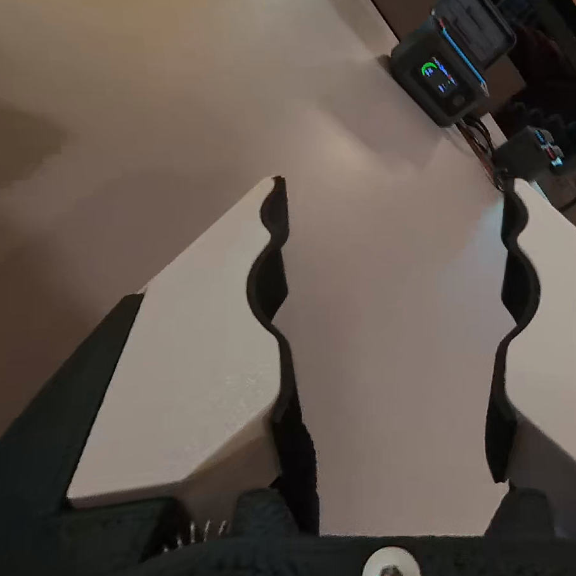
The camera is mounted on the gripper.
Prompt: What depth does the camera see pixel column 441, row 111 at? Round it. Tell me briefly.
Response: Maybe 0.40 metres.

Prompt: What depth does the camera see pixel column 531, row 507 at? Round it. Tell me briefly.
Response: Maybe 0.06 metres.

Prompt: What depth does the camera see pixel column 64, row 322 at? Round it. Tell me briefly.
Response: Maybe 0.14 metres.

Prompt: What depth does the camera see pixel column 66, row 505 at? Round it. Tell me briefly.
Response: Maybe 0.07 metres.

